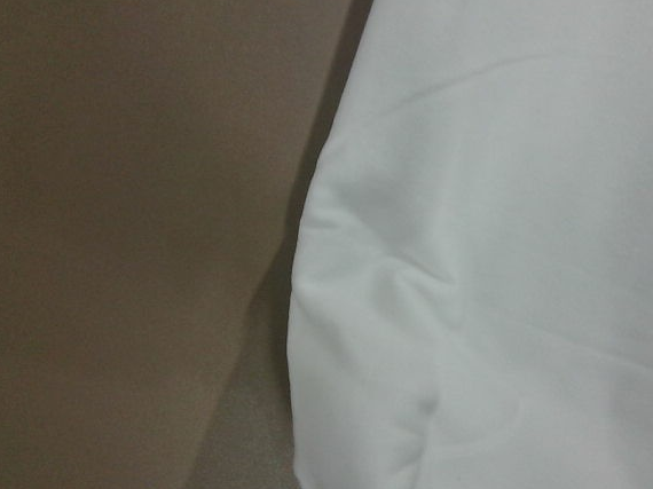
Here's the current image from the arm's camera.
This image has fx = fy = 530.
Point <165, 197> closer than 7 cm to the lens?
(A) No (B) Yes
A
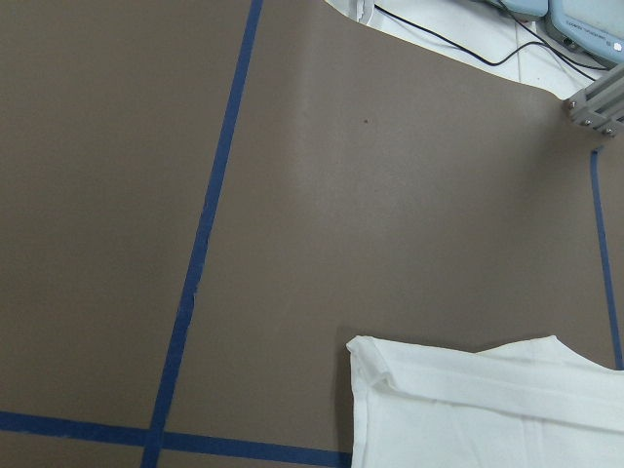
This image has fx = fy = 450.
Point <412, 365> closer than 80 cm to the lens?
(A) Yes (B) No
A
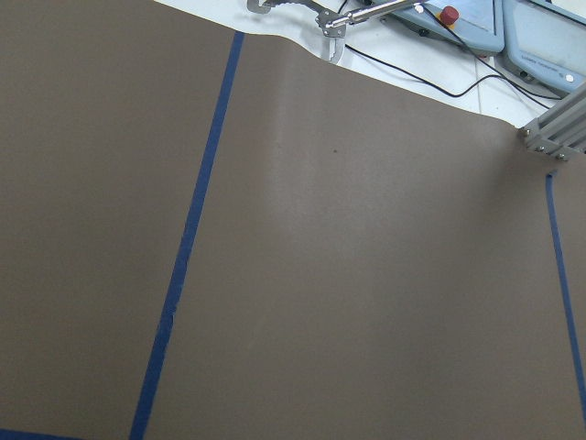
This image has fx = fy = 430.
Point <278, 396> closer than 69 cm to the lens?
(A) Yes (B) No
A
